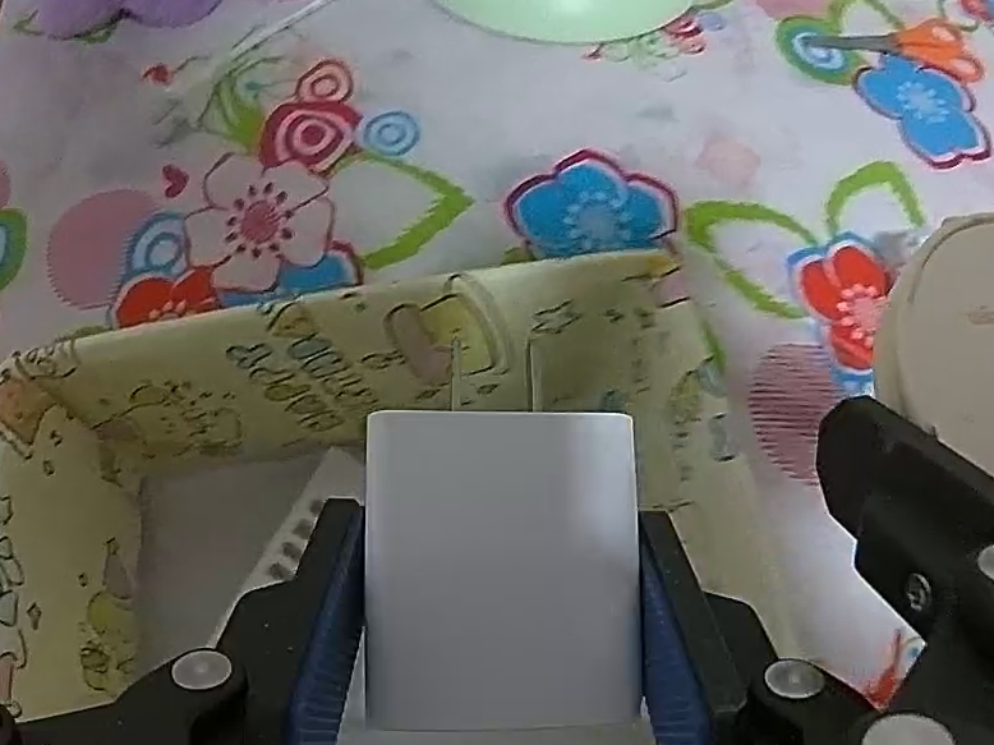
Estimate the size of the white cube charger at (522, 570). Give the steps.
Real size ≈ 3.7 cm
Endpoints: (366, 570), (638, 570)
Size in the image = 638 - 366 = 272 px
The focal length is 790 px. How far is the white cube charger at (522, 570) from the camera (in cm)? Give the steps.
Depth = focal length · real size / size in the image = 790 · 3.7 / 272 = 10.7 cm
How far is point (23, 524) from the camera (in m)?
0.18
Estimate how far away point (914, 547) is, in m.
0.08
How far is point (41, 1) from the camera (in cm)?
37.1
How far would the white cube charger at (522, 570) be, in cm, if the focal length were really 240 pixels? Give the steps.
Depth = focal length · real size / size in the image = 240 · 3.7 / 272 = 3.3 cm
